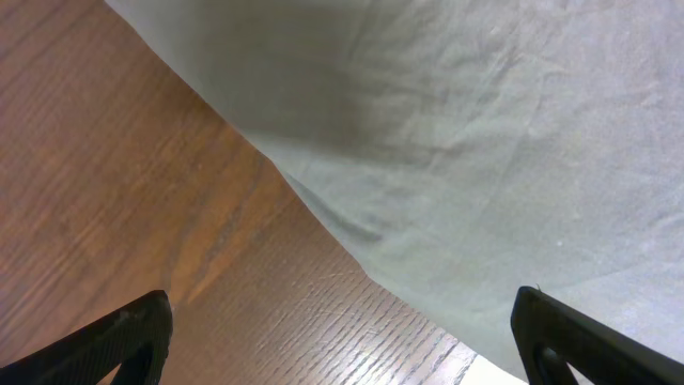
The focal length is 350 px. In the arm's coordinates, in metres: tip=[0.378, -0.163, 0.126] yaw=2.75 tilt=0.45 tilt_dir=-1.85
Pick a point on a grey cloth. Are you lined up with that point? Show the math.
Grey cloth: at (464, 123)
Spot straight below the gripper: (349, 255)
Error right in the picture ≈ 0.062 m
Error up in the picture ≈ 0.073 m
Picture right, in the arm's axes = (cos(yaw), sin(yaw)) = (cos(2.75), sin(2.75)) = (-0.924, 0.382)
Picture up, in the arm's axes = (-sin(yaw), cos(yaw)) = (-0.382, -0.924)
Move = error right × picture right + error up × picture up = 0.062 × (-0.924, 0.382) + 0.073 × (-0.382, -0.924) = (-0.085, -0.044) m
New position = tip + move = (0.378, -0.163) + (-0.085, -0.044) = (0.293, -0.207) m
Distance to move = √((-0.085)² + (-0.044)²) = 0.096 m
Lined up (within 0.02 m)? 0.096 ≥ 0.02, so no
